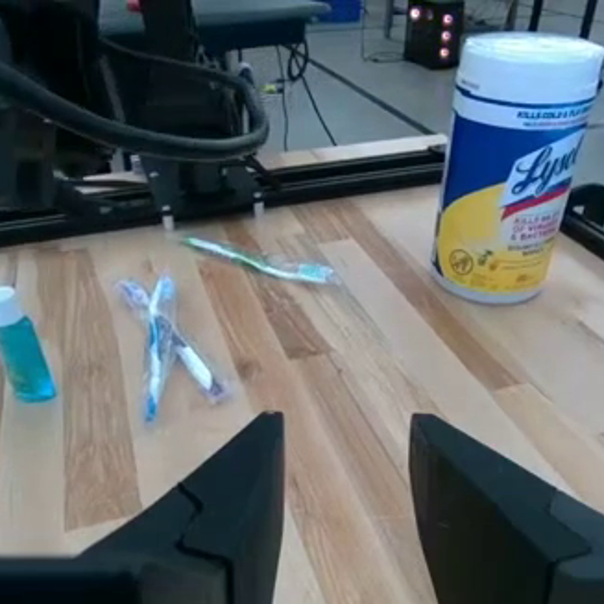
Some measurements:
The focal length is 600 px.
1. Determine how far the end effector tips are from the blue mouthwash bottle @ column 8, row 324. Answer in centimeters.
36.9 centimeters
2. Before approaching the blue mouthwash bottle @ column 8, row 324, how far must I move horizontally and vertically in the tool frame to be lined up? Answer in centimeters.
left: 20.7 centimeters and down: 8.1 centimeters
